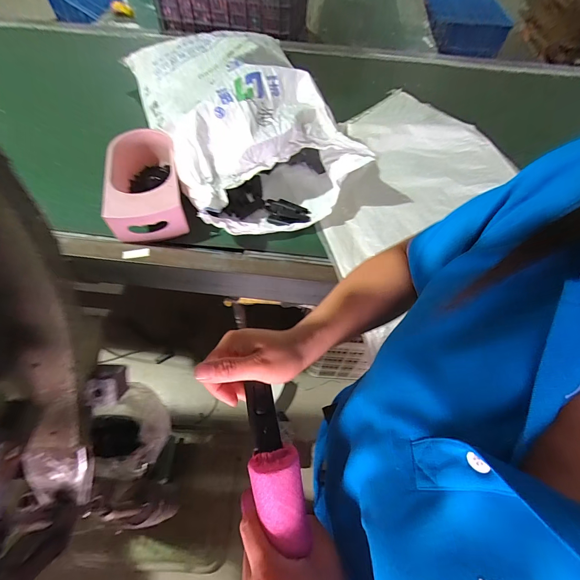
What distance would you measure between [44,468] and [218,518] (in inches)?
41.21

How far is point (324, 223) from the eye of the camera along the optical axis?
0.730 metres

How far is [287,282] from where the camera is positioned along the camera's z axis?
0.659m

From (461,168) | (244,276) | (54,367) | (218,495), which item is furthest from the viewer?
(218,495)

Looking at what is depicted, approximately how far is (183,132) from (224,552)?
127.1 cm

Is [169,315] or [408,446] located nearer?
[408,446]

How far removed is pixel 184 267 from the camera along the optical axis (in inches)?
26.04

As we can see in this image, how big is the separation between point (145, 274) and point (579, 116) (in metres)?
1.549

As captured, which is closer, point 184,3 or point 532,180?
point 532,180

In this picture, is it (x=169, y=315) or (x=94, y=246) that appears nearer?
(x=94, y=246)

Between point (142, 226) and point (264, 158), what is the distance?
0.984ft

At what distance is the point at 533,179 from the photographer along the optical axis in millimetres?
227

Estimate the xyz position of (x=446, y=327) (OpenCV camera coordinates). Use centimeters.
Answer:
(10.9, 2.6, 22.1)

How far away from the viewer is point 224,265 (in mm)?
661

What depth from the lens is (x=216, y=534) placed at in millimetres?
1038

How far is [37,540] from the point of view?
0.679 feet

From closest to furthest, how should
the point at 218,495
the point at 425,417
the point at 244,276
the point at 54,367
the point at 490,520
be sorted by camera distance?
the point at 490,520
the point at 54,367
the point at 425,417
the point at 244,276
the point at 218,495

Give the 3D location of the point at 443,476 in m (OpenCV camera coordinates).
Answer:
(0.090, 0.109, 0.184)

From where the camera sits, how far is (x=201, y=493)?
3.483 feet

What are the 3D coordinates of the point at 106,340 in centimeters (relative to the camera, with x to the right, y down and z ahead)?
(-88.8, 24.5, 152.3)

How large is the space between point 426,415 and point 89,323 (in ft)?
0.721

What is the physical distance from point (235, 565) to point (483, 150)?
5.060 ft

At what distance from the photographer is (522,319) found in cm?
17.7
